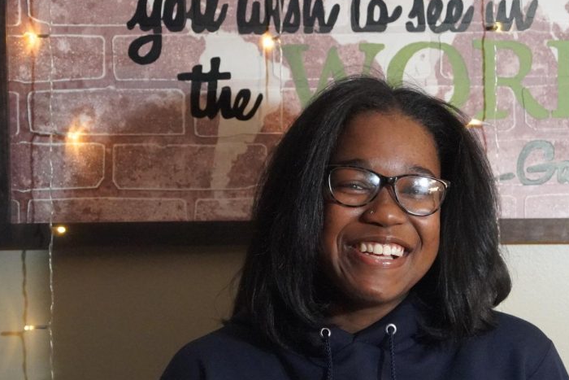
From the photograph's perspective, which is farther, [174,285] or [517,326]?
[174,285]

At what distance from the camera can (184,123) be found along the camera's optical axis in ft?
4.35

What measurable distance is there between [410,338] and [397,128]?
0.28m

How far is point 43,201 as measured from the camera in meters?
1.33

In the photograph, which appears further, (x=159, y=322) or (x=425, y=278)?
(x=159, y=322)

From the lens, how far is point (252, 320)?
1.07m

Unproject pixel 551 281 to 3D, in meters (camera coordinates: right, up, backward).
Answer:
(0.47, -0.16, -1.34)

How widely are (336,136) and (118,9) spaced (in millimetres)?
526

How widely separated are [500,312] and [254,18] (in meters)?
0.63

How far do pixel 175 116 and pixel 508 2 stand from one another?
0.60 m

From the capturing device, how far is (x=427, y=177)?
992 mm

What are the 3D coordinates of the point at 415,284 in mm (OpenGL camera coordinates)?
(184, -132, -1082)

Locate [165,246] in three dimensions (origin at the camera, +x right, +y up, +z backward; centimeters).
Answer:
(-21, -10, -135)

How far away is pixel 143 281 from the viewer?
1355 mm

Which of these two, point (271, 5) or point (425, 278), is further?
point (271, 5)

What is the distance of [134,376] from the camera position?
1.36 meters

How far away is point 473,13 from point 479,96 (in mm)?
142

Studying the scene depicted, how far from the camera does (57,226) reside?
1.32 meters

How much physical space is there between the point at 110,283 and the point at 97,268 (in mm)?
36

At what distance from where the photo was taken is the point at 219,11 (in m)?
1.32

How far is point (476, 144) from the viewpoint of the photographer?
108 centimetres
